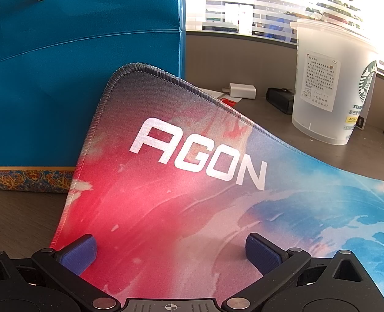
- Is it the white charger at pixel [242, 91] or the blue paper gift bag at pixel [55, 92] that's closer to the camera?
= blue paper gift bag
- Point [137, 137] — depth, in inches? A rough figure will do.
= 6
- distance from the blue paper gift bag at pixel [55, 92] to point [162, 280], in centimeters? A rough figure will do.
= 15
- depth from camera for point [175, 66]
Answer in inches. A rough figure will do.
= 5
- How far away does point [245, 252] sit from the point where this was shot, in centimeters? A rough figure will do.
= 15
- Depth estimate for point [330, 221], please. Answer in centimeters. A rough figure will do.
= 18
